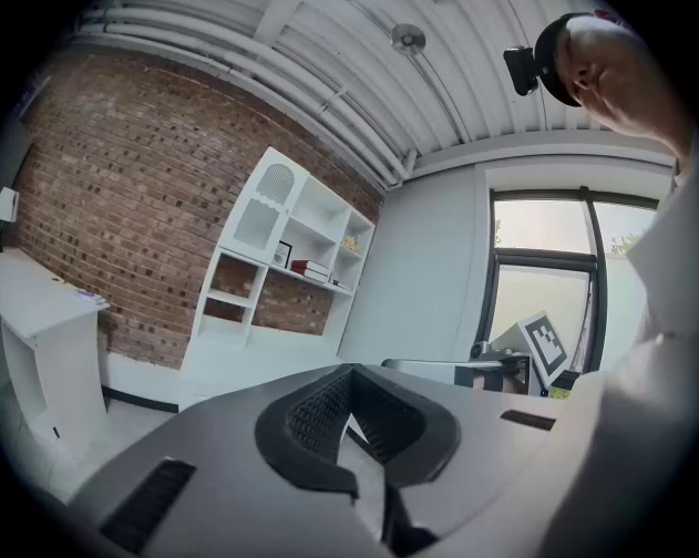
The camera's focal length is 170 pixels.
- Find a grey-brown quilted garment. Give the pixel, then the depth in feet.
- no grey-brown quilted garment visible
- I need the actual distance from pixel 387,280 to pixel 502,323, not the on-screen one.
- 3.4 ft
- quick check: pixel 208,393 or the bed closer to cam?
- not in this picture
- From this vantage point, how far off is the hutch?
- 3.9 ft
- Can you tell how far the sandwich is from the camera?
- not in this picture
